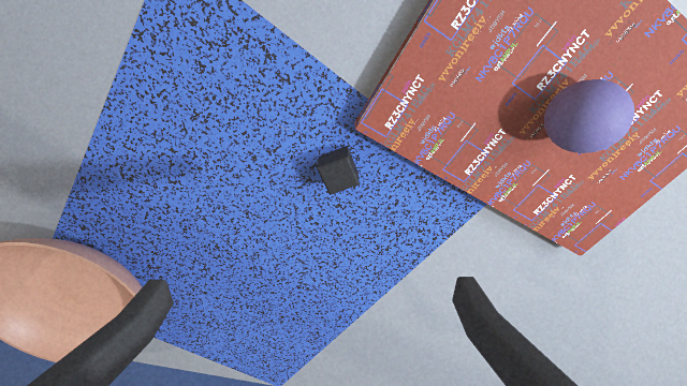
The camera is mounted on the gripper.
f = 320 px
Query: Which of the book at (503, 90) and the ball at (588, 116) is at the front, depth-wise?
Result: The ball
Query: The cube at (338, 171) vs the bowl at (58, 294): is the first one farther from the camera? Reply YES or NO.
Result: NO
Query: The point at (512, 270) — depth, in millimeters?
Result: 303mm
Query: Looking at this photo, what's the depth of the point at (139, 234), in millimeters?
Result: 279mm
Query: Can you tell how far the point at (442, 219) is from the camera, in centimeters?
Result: 27.3cm
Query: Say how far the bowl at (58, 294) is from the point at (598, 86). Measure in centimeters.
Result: 46.0cm
